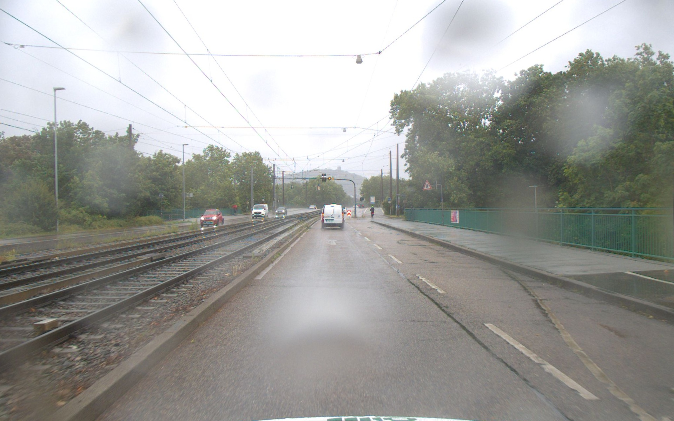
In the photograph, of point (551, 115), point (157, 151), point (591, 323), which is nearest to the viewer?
point (591, 323)

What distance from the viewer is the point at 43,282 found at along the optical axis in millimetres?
12252

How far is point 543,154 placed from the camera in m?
61.9

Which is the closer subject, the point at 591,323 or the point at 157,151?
the point at 591,323

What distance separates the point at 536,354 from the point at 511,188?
5954 cm

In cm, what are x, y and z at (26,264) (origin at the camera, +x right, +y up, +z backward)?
(-942, -162, -1689)

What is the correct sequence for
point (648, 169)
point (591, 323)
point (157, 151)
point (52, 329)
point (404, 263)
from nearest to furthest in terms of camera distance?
point (52, 329) → point (591, 323) → point (404, 263) → point (648, 169) → point (157, 151)

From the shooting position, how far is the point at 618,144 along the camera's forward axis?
1975 centimetres

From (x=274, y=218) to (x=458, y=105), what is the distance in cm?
2565

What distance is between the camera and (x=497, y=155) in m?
60.6

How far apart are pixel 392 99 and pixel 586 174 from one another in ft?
163

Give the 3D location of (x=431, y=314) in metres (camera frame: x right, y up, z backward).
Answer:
(1.30, -1.50, -8.28)

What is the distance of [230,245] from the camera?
80.6 ft

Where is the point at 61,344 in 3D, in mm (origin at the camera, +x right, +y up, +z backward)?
(-3222, -1504, -6496)

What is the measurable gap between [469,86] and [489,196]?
14.1 meters

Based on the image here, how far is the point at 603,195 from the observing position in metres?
20.1

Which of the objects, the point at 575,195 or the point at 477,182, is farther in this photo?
the point at 477,182

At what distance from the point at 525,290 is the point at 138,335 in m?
7.29

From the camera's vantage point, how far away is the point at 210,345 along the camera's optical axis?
21.1 feet

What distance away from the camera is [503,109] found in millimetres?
64876

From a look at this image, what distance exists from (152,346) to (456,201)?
1920 inches

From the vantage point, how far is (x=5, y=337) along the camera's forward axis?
23.3 feet

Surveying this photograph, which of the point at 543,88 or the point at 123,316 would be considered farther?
the point at 543,88
